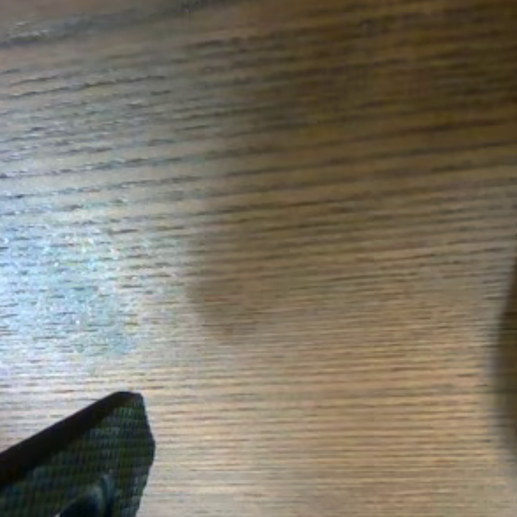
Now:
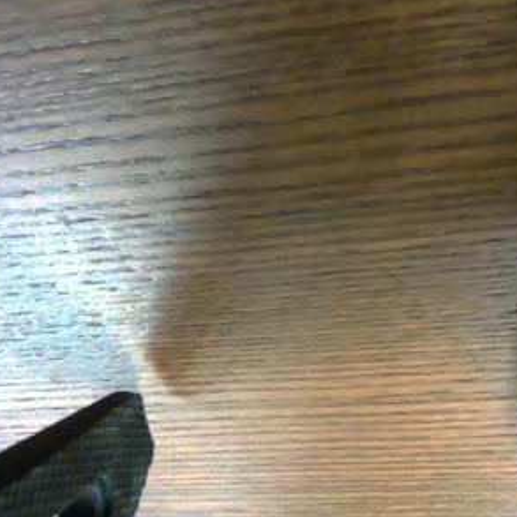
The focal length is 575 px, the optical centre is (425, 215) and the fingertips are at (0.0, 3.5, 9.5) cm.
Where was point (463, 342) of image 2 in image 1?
[465, 340]
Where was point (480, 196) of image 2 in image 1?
[480, 211]
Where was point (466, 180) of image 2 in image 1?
[467, 198]
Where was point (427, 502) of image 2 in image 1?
[432, 486]
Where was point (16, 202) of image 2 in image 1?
[66, 215]
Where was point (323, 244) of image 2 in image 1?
[340, 253]
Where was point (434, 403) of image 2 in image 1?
[439, 395]
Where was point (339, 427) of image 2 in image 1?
[352, 418]
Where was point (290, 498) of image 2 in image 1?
[305, 483]
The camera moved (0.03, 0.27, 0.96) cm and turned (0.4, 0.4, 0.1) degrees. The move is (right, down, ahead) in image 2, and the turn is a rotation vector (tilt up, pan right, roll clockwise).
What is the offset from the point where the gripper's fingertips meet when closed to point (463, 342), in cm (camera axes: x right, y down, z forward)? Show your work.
In image 1: (465, 340)
Lens distortion: small
Corrected for the turn = (465, 340) rotated by (-0.4, -0.4, -0.1) degrees = (461, 344)
Shift in x = 461 − 463 = -2 px, too small to triangulate
Depth ≈ 9.1 cm
Right of the camera = (x − centre x) × depth ÷ focal length = (463 − 425) × 9.1 ÷ 575 = 0.6 cm
Down from the camera = (y − centre y) × depth ÷ focal length = (342 − 215) × 9.1 ÷ 575 = 2.0 cm
From the fingertips = (right, down, depth) − fingertips = (0.6, 2.0, 9.1) − (0.0, 3.5, 9.5) = (0.6, -1.5, -0.4) cm
Between the fingers? maybe
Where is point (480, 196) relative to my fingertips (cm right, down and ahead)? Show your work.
In image 1: (480, 211)
Lens distortion: small
Corrected for the turn = (480, 211) rotated by (-0.4, -0.4, -0.1) degrees = (476, 215)
Shift in y = 215 − 196 = 19 px
Pixels from centre = 215 − 215 = 0 px
Depth = (focal length × move down − pixels from centre × move ahead) ÷ shift = (575 × 0.27 − 0 × 0.96) ÷ 19 = (155.25 − 0) ÷ 19 = 155.25 ÷ 19 = 8.2 cm
Right of the camera = (x − centre x) × depth ÷ focal length = (480 − 425) × 8.2 ÷ 575 = 0.8 cm
Down from the camera = (y − centre y) × depth ÷ focal length = (196 − 215) × 8.2 ÷ 575 = -0.3 cm
From the fingertips = (right, down, depth) − fingertips = (0.8, -0.3, 8.2) − (0.0, 3.5, 9.5) = (0.8, -3.8, -1.3) cm
Between the fingers? no
